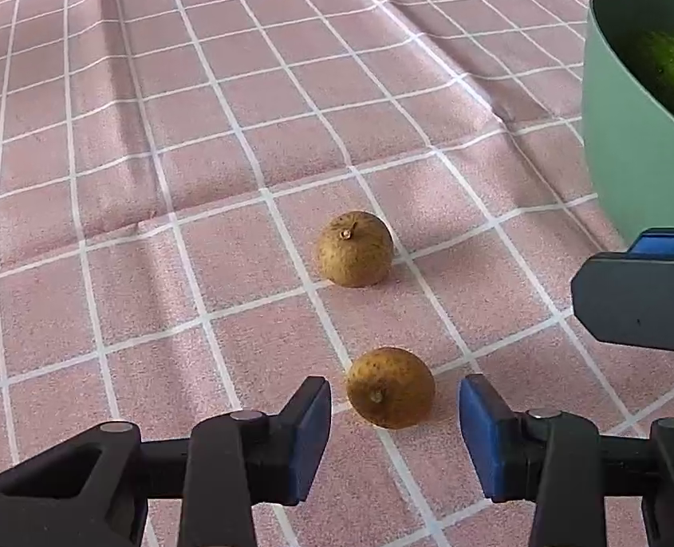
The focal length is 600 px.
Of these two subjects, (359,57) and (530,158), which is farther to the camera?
(359,57)

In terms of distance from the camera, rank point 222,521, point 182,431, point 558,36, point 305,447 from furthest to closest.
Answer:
1. point 558,36
2. point 182,431
3. point 305,447
4. point 222,521

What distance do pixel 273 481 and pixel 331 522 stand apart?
2.77 inches

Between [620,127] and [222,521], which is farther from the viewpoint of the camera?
[620,127]

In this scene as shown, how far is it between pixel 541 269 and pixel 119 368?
6.13 inches

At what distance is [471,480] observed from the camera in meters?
0.168

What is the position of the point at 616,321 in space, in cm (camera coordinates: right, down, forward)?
(5.4, 1.0, 10.7)

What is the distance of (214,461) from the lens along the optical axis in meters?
0.088

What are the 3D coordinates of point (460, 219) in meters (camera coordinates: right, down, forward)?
(0.049, -0.021, 0.231)

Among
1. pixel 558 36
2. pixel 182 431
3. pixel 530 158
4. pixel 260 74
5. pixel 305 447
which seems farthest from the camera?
pixel 558 36

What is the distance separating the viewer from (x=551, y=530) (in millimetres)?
64

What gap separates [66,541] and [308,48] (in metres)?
0.294

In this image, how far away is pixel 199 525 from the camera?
69 mm

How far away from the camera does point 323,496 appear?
0.165m

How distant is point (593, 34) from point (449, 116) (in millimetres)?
97

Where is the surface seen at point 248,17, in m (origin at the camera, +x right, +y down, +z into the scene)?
(-0.056, -0.152, 0.331)

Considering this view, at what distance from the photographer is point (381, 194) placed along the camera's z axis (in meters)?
0.240

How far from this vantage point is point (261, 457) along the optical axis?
3.97 inches

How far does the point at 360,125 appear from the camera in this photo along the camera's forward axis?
10.42 inches

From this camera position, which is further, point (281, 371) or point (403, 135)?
point (403, 135)

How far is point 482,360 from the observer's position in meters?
0.194

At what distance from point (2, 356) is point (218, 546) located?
0.531ft

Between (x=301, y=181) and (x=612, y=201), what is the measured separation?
0.408 feet
